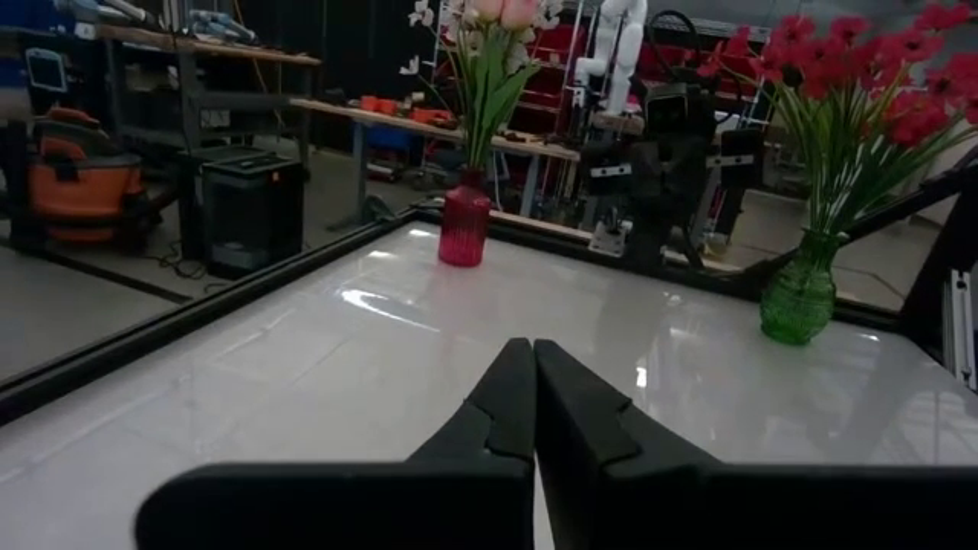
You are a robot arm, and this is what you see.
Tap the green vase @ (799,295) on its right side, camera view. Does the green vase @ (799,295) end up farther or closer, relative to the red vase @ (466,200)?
closer
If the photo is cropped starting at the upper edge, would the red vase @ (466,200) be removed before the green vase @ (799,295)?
yes
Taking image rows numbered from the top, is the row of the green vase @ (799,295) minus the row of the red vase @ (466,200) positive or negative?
positive
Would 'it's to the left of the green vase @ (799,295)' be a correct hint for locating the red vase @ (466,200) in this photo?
yes
